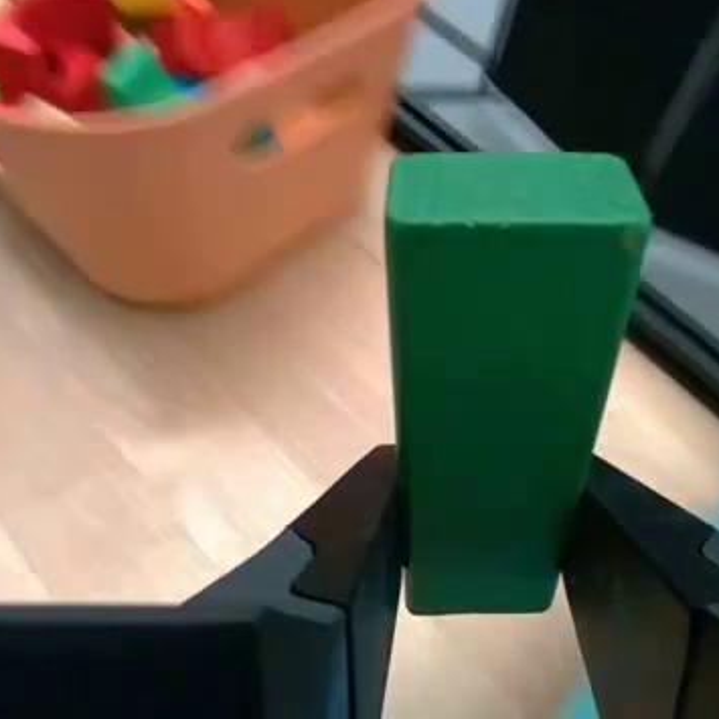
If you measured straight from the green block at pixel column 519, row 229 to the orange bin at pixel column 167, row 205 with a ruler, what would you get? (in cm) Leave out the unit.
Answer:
18.2
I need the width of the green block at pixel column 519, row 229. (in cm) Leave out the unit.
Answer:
2.4
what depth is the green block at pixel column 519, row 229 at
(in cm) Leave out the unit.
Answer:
6.3
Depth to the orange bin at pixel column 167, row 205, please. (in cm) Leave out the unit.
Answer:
21.5
